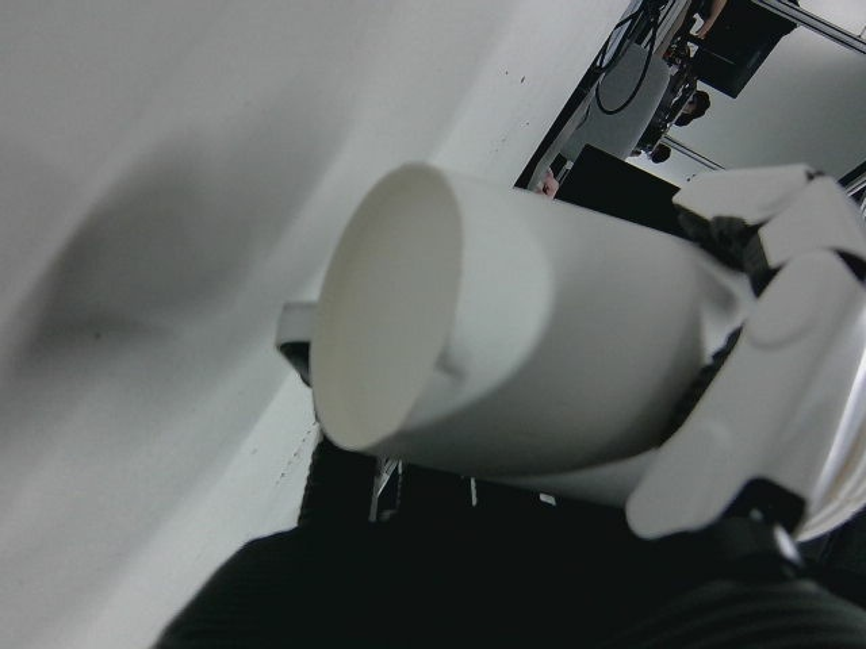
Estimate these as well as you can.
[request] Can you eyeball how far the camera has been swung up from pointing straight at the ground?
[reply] Around 82 deg
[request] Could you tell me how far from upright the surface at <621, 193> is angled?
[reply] Around 3 deg
